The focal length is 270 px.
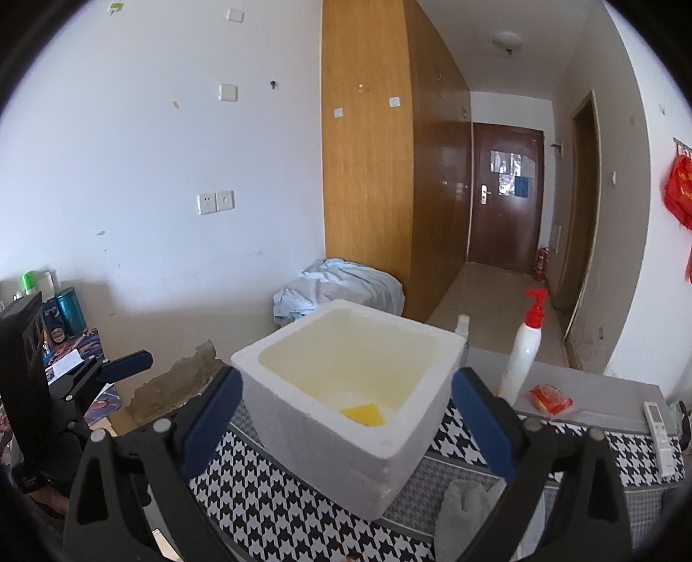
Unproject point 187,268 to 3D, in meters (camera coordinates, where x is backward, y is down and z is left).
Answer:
(-0.974, -0.109, 0.672)

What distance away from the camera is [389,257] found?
1.511 m

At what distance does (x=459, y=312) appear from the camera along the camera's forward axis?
2.188 m

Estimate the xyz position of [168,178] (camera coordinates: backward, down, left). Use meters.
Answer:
(-0.790, -0.453, 0.697)

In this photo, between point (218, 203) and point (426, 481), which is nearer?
point (426, 481)

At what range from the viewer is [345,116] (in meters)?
1.306

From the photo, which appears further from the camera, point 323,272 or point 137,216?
point 323,272

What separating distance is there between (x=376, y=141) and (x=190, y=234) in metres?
1.062

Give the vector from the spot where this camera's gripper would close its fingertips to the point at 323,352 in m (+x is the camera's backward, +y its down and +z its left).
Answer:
(-0.201, 0.037, 0.030)

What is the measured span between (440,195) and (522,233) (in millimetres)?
2102

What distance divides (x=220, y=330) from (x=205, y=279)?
0.274m

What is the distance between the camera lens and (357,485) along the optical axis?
0.178 metres

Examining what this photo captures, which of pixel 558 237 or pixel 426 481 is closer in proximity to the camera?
pixel 426 481

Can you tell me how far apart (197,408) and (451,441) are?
0.346 m

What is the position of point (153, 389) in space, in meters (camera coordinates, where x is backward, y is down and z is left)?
(-0.888, 0.422, 0.852)

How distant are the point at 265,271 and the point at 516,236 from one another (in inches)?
130.84

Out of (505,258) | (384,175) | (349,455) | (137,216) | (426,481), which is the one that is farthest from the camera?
(505,258)

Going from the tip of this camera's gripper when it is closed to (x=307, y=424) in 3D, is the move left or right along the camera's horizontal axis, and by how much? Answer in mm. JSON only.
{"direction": "left", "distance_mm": 31}

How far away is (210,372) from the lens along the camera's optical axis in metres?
1.159

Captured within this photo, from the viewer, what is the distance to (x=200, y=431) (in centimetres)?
7.0

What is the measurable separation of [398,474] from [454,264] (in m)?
2.871

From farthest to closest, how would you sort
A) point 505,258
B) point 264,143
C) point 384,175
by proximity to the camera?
point 505,258 > point 384,175 > point 264,143

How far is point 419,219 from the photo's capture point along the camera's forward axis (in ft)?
4.753

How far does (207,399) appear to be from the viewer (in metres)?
0.082

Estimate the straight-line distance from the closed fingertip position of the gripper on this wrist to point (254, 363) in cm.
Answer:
13.7

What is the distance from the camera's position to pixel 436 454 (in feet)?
0.955

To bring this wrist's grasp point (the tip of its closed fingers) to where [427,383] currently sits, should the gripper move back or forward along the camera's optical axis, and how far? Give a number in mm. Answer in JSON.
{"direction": "forward", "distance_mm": 76}
